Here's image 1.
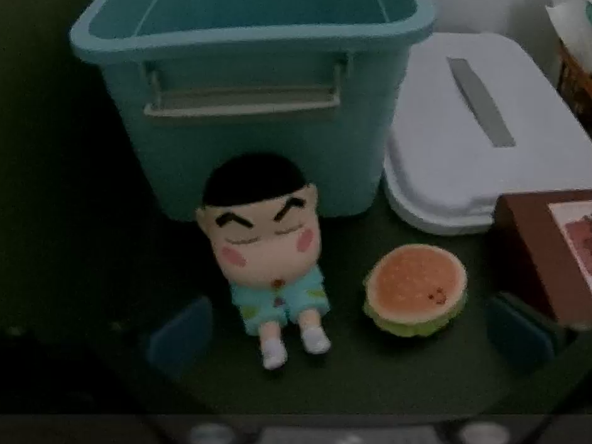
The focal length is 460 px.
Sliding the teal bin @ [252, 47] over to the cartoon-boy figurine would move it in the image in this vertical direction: down.
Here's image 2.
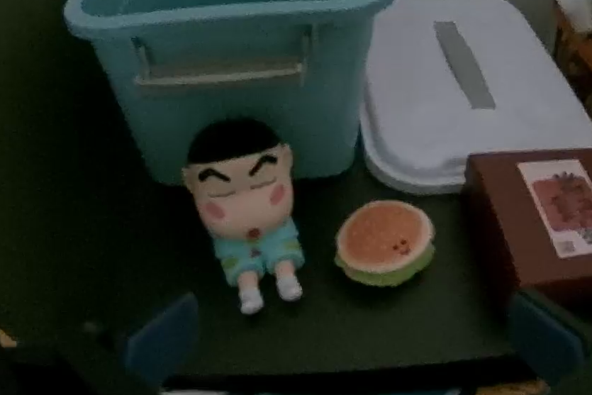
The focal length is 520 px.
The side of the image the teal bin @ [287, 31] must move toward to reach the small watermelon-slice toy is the right.
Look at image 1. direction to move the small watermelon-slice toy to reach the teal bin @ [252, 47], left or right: left
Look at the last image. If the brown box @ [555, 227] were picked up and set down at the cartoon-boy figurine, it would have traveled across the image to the left.
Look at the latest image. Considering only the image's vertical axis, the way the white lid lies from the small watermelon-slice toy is up.
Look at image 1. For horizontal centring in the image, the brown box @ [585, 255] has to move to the left.
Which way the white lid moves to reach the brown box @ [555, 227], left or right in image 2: right.
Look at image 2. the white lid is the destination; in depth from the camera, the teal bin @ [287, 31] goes farther
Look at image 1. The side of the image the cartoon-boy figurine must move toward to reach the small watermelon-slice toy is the right.
